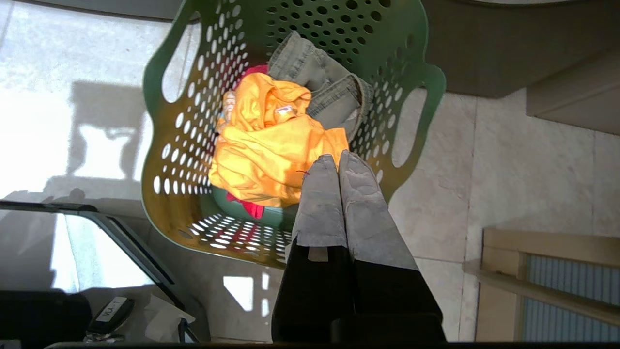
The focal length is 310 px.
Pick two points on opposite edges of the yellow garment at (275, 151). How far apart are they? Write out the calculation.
Real size ≈ 21.6 cm
Opposite edges: (250, 201), (307, 89)
Apparent size = √((307 - 250)² + (201 - 89)²) = 126 px
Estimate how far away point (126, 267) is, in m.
0.38
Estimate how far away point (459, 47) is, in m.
0.54
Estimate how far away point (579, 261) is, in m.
0.51
